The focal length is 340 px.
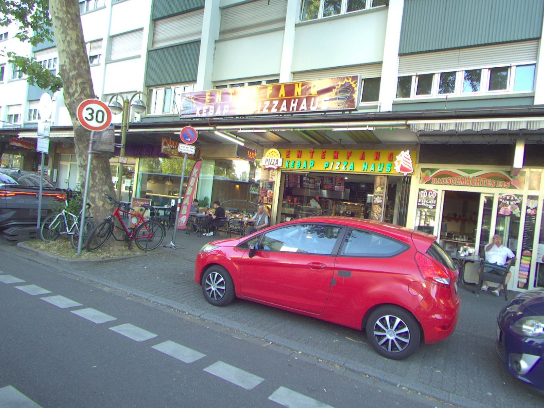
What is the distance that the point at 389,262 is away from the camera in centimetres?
378

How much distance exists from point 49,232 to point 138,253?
81.0 inches

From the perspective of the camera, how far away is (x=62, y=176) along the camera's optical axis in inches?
749

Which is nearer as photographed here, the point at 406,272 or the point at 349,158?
the point at 406,272

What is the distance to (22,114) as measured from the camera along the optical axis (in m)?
20.7

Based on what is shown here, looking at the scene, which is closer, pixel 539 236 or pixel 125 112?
pixel 539 236

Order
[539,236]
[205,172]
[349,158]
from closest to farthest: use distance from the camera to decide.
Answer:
1. [539,236]
2. [349,158]
3. [205,172]

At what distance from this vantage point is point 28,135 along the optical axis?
16210 millimetres

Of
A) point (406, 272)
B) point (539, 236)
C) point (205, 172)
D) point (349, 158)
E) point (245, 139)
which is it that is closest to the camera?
point (406, 272)

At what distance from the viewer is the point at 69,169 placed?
1864cm

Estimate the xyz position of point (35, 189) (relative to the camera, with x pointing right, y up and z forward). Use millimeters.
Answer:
(-5838, 342, 8572)

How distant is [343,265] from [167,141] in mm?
9539

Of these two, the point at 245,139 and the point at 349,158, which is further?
the point at 245,139

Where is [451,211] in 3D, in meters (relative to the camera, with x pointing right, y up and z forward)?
(6.97, -0.28, 12.76)

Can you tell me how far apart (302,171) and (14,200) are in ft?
25.0

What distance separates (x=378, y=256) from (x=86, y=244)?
6.11m

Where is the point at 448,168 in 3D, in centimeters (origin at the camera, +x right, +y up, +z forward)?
(461, 89, 858)

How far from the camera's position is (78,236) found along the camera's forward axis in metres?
7.00

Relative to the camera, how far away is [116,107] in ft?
35.0

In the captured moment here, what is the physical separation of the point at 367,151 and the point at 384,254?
6291 mm

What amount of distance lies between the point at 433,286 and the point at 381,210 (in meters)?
6.16

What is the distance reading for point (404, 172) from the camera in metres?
9.03

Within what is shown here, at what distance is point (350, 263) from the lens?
3941mm
